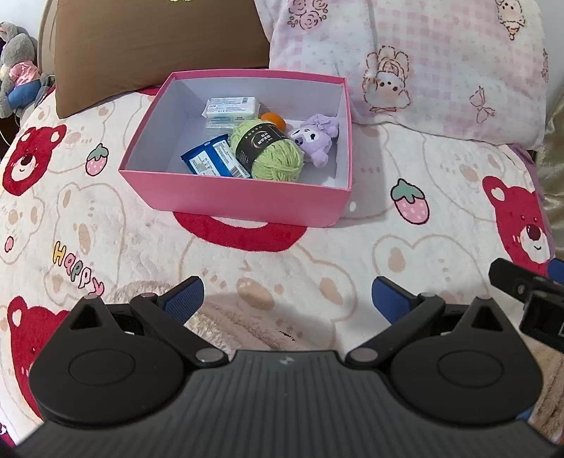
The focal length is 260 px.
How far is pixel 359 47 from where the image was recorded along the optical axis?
33.5 cm

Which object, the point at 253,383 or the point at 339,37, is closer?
the point at 253,383

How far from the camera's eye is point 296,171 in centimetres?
32.2

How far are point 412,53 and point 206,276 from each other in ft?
1.526

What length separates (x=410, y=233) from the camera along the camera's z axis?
338mm

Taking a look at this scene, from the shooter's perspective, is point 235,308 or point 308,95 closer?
point 235,308

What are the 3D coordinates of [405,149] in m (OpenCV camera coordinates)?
(0.202, -0.118, 0.401)

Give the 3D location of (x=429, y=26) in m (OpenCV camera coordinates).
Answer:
(0.238, -0.318, 0.295)

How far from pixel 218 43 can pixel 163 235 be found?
357 mm

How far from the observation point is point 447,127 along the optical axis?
40.0cm

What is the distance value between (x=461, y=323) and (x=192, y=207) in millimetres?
325

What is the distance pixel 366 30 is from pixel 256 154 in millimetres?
266

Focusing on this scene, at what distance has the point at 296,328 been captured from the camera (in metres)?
0.287

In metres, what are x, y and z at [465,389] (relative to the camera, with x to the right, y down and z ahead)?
(0.041, 0.039, 0.040)

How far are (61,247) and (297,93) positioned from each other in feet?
1.516

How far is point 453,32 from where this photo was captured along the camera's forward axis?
29.0cm

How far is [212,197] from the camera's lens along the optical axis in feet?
0.977

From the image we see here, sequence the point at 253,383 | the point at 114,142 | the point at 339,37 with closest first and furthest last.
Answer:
the point at 253,383 < the point at 339,37 < the point at 114,142

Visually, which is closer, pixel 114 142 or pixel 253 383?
pixel 253 383

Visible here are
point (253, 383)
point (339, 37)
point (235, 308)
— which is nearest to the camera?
point (253, 383)

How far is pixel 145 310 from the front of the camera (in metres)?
0.079

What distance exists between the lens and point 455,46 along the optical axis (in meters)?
0.306

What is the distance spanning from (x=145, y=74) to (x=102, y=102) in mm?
142
